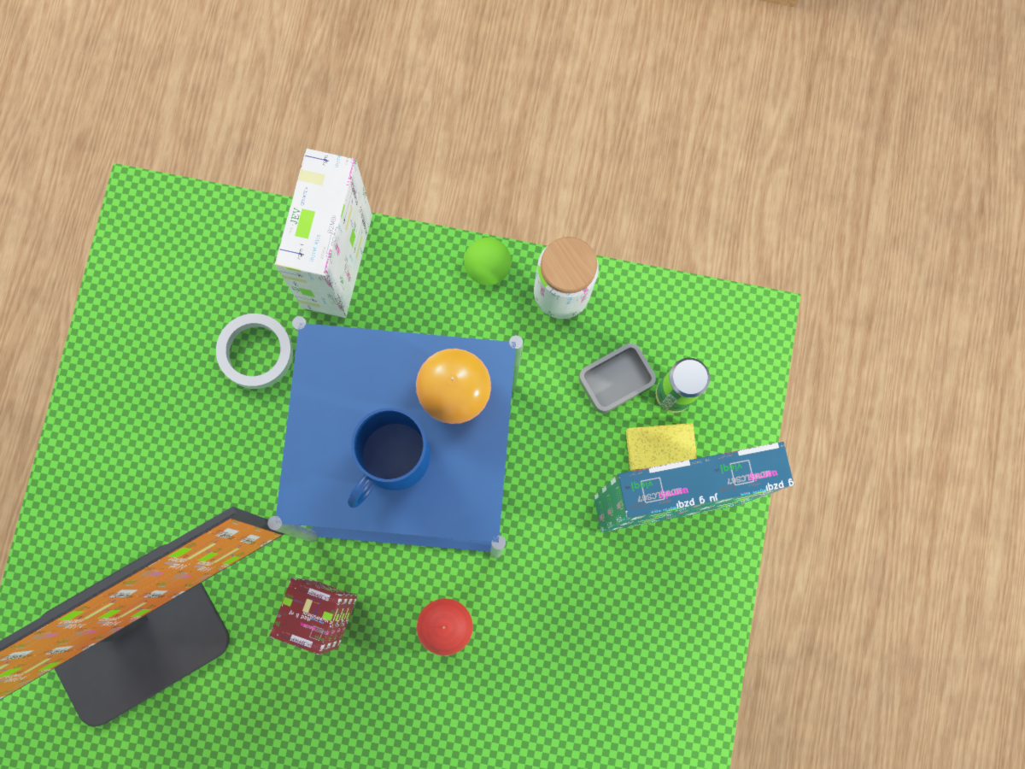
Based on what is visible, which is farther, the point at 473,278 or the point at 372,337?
the point at 473,278

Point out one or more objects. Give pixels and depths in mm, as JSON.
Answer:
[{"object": "jar", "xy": [565, 277], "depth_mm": 1533}, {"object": "tray", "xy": [617, 378], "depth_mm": 1657}]

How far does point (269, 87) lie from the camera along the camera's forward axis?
251.4cm

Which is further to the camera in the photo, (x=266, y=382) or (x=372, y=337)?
(x=266, y=382)

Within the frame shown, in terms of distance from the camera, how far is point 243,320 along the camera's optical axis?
1637 mm

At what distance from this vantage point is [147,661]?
156.5cm

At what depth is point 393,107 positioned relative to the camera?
2.513m

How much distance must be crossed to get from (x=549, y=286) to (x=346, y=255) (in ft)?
0.896

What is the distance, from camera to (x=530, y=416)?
64.84 inches

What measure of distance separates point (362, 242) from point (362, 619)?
1.724 feet

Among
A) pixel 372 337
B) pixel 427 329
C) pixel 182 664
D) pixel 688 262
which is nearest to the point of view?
pixel 372 337

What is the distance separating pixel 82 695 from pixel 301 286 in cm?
61.4

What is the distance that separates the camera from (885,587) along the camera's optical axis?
2355 mm

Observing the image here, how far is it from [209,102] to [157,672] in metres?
1.373

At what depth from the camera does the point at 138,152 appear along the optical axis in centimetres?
248.1

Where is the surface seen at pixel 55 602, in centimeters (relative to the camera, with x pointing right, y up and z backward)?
(-61.7, -29.5, -158.6)

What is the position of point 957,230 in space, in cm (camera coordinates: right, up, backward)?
(94.7, 32.8, -249.4)

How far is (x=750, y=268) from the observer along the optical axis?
2467 millimetres
